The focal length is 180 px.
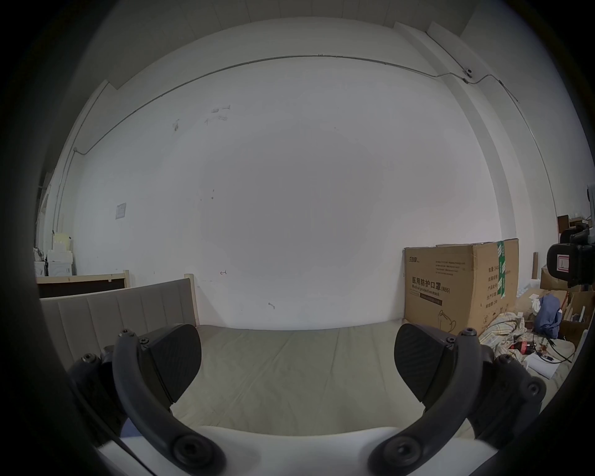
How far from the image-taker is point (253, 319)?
109.3 cm

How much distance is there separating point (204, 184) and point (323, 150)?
93.3 cm

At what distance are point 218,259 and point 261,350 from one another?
67.0 cm

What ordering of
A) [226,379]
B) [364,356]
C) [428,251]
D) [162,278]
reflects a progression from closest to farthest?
[226,379] < [364,356] < [428,251] < [162,278]

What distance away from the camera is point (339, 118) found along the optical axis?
3.833 feet

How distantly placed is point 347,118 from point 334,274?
1213 millimetres

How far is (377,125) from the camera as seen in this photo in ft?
3.756

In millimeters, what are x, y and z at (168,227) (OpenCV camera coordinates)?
(-1053, -93, 1180)

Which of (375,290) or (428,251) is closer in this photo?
(428,251)

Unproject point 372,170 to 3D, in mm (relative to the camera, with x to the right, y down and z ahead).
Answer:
(536, -487, 1123)

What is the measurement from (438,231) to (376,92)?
1.373 metres

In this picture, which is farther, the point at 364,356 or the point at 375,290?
the point at 375,290

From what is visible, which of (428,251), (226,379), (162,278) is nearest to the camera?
(226,379)

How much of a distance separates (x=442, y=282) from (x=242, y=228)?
1230mm

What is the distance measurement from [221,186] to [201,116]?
88.0 cm

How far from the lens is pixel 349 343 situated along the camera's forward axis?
800 millimetres

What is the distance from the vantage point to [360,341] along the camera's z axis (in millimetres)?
806

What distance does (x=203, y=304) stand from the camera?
1117 mm

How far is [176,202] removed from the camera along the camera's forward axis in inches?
47.03

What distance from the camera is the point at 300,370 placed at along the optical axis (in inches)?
23.75

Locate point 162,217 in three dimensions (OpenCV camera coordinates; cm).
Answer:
(-114.3, -17.7, 119.0)

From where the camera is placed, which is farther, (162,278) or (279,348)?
(162,278)

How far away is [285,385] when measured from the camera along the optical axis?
509mm
